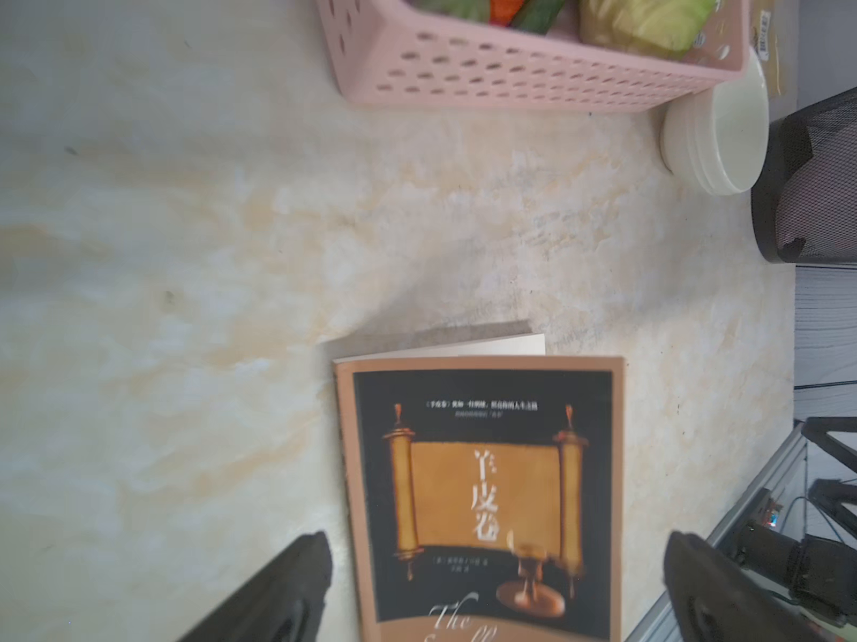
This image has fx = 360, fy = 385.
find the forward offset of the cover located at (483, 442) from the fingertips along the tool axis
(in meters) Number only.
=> 0.080
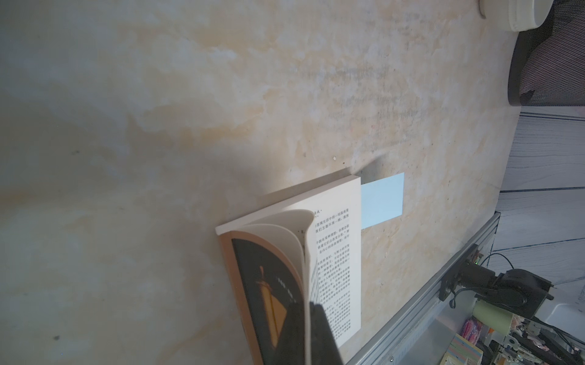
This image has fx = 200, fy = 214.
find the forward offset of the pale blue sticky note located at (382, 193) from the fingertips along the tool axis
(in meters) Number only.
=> 0.164
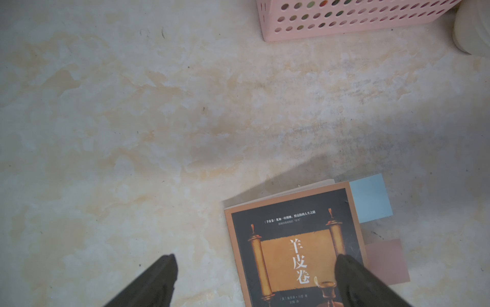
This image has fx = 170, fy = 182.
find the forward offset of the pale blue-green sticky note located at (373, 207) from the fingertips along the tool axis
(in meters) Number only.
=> 0.108
